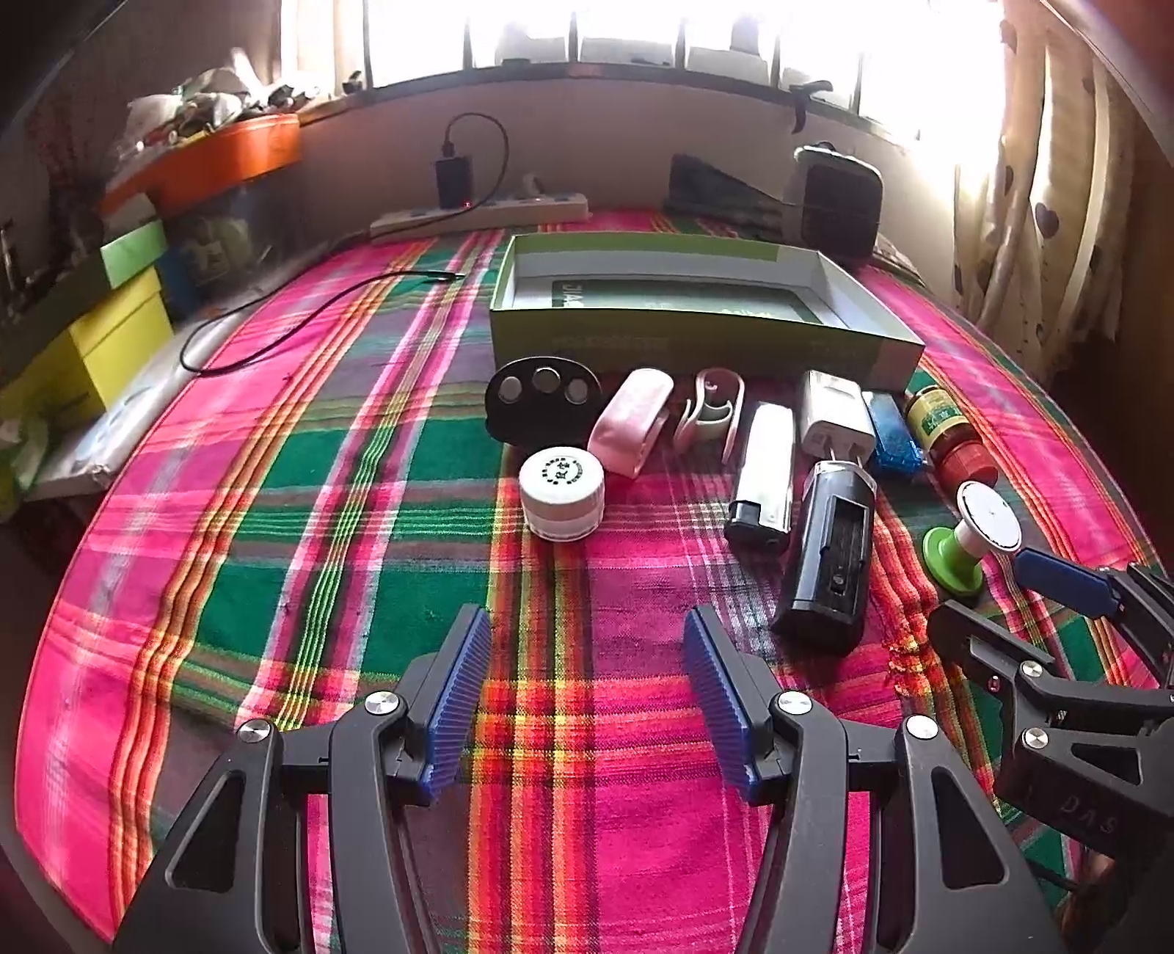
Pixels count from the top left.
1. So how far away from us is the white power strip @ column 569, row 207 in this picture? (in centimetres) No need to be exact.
43 centimetres
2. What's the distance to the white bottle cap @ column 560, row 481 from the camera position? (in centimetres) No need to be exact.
14 centimetres
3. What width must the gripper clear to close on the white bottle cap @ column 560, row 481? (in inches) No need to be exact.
1 inch
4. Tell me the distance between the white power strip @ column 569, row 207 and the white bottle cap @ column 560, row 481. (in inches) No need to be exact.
17 inches
